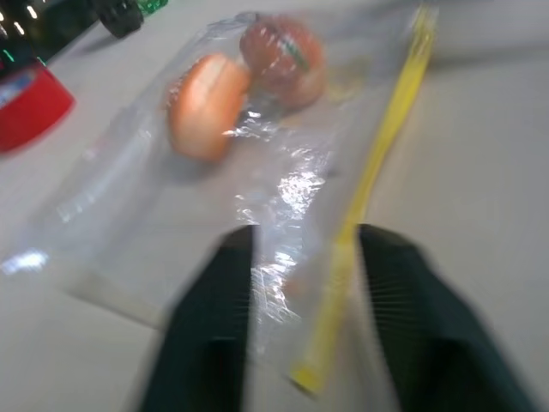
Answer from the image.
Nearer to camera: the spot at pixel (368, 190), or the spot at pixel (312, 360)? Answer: the spot at pixel (312, 360)
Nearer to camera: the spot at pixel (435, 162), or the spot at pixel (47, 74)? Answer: the spot at pixel (435, 162)
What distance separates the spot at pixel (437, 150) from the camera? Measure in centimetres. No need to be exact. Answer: ~15 centimeters
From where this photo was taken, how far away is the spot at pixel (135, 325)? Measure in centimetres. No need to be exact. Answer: ~15 centimeters
